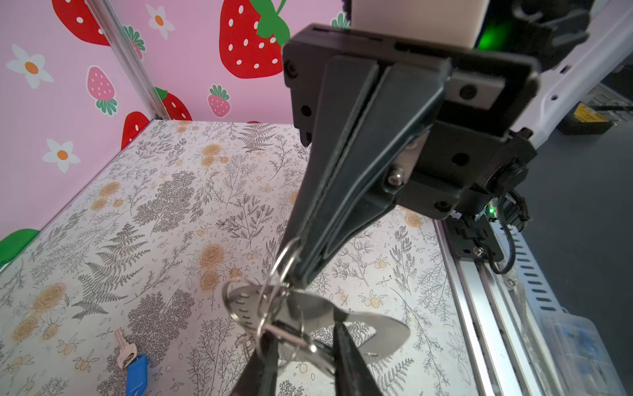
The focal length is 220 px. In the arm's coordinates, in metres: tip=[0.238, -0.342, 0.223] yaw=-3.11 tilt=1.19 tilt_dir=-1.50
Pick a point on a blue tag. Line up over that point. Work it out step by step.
Blue tag: at (137, 369)
Going straight down, the gripper lands at: (323, 386)
Gap right in the picture ~ -0.224 m
Gap up in the picture ~ 0.018 m
Picture right, in the arm's axes = (cos(yaw), sin(yaw)) = (cos(-3.11), sin(-3.11)) = (-1.000, -0.032)
Picture up, in the arm's axes = (-sin(yaw), cos(yaw)) = (0.032, -1.000)
Move = gap right * picture right + gap up * picture up = -0.224 * (-1.000, -0.032) + 0.018 * (0.032, -1.000) = (0.225, -0.011) m
Goal = tip + move = (0.238, -0.342) + (0.225, -0.011) = (0.463, -0.353) m
Length of the move = sqrt(0.225**2 + (-0.011)**2) = 0.225 m
Lined up before the move (within 0.02 m)? 0.225 >= 0.02, so no
